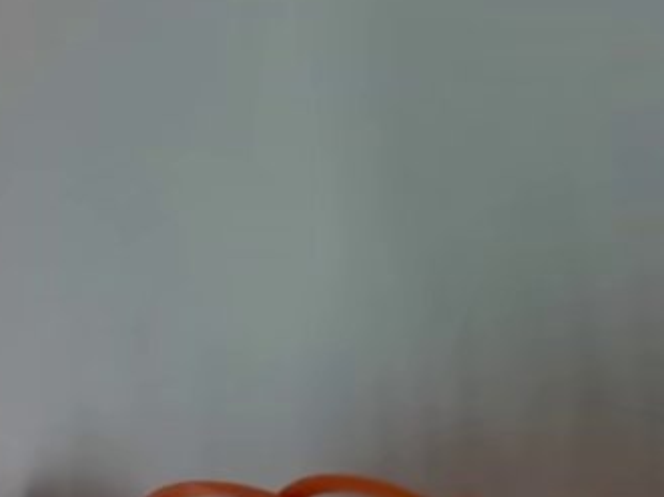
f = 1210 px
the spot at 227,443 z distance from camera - 31.3 centimeters
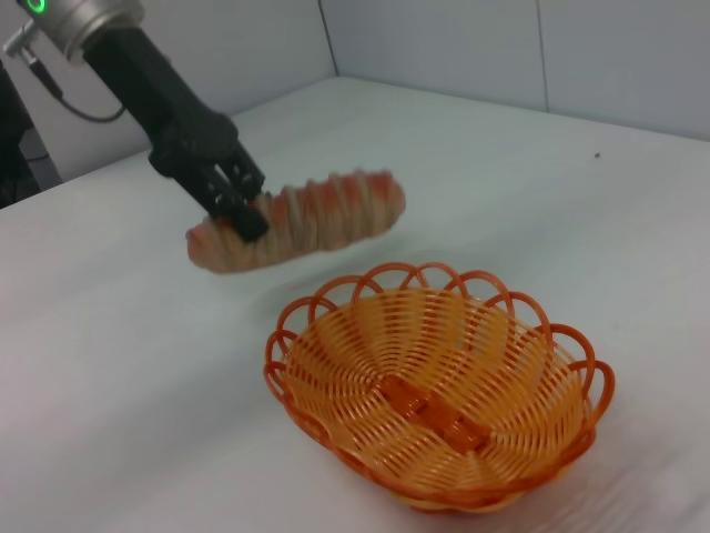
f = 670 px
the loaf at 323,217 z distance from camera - 41.6 centimeters
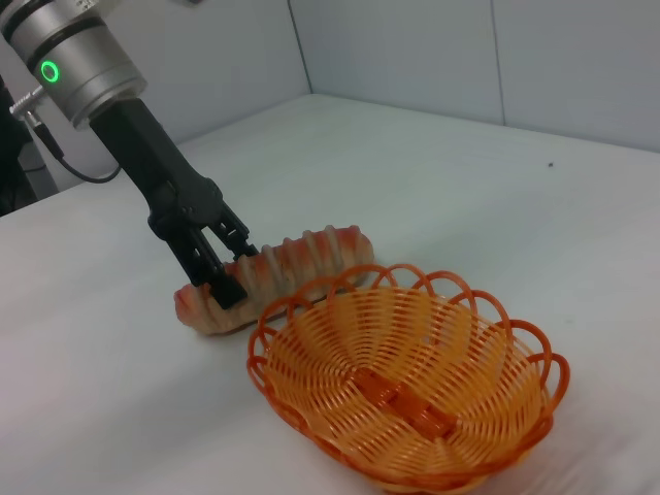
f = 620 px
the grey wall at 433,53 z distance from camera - 71.2 centimeters
